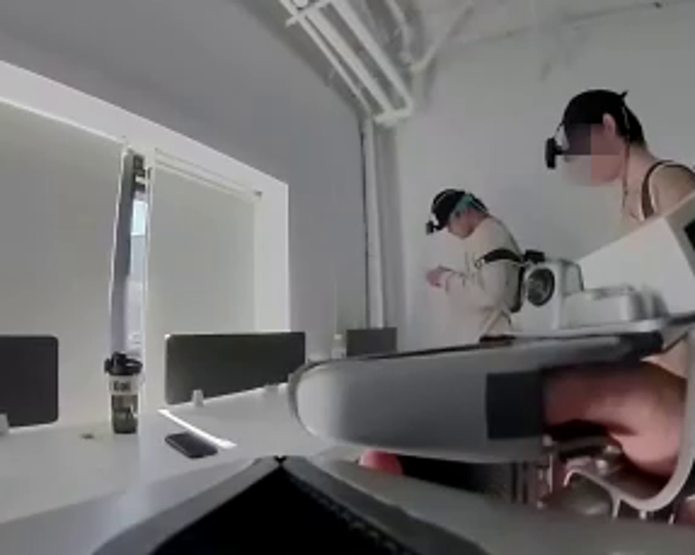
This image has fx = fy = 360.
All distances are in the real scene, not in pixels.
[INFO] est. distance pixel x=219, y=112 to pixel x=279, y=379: 1.26 m
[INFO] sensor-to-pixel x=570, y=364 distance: 0.11 m
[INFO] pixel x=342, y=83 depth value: 2.86 m
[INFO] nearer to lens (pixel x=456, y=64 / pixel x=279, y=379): Pixel x=279, y=379
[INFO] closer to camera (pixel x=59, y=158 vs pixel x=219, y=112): Pixel x=59, y=158
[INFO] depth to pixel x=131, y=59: 1.15 m
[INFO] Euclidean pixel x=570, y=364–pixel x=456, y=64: 4.00 m
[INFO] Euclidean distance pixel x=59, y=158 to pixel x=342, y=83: 2.42 m
